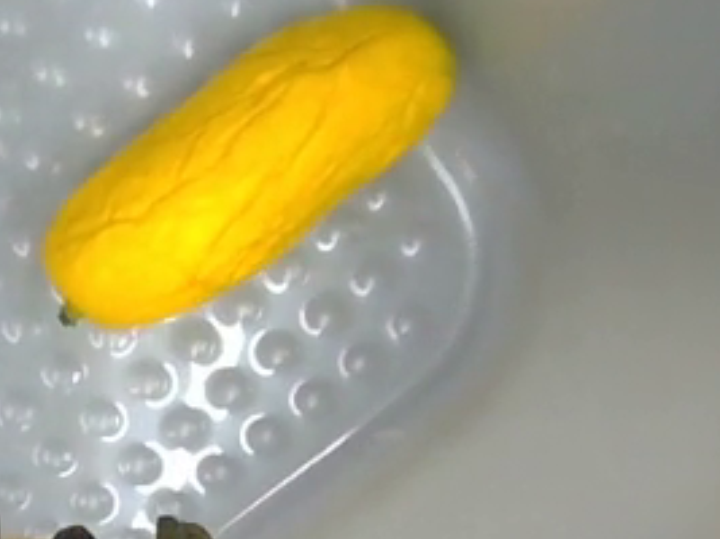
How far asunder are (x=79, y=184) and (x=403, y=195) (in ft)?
0.316

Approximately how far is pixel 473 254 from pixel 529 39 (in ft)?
0.249

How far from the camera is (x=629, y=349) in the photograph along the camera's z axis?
0.305 meters

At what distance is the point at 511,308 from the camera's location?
36.7 cm

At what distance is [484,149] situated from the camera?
0.363 meters

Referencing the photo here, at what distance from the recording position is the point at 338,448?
0.359 metres

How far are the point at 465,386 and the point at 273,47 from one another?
0.118m

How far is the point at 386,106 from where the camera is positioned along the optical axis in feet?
1.046

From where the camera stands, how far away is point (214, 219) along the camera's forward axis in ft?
0.994

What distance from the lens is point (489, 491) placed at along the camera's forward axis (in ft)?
1.034

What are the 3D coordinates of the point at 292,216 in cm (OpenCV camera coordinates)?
(-1.9, -1.4, 31.6)

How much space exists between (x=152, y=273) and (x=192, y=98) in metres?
0.052

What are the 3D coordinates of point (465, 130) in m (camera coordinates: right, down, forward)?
(0.028, -0.040, 0.362)

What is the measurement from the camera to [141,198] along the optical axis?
303mm

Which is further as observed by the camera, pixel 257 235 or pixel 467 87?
pixel 467 87

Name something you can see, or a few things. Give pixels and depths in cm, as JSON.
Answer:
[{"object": "long yellow fruit", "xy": [249, 160], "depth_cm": 30.5}]

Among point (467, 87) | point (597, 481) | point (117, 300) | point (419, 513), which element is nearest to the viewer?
point (597, 481)

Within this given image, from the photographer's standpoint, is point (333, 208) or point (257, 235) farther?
point (333, 208)
